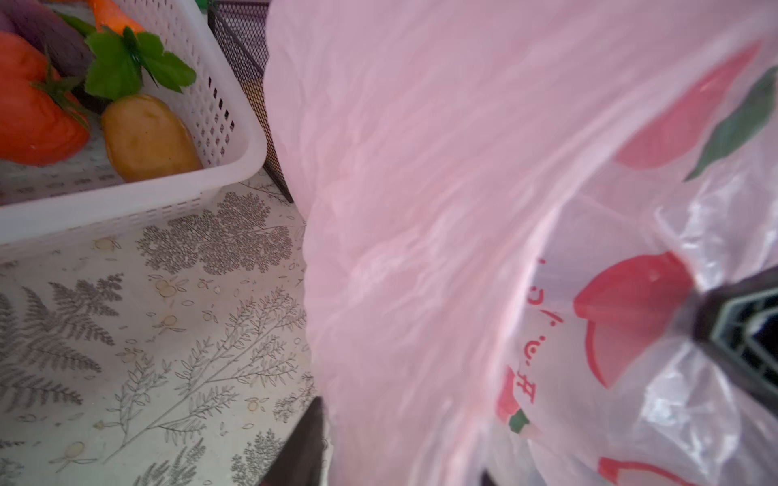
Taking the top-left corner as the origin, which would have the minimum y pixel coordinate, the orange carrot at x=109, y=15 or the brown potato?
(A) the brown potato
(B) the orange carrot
B
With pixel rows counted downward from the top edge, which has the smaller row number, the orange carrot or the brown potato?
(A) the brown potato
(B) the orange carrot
B
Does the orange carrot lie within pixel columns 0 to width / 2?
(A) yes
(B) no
A
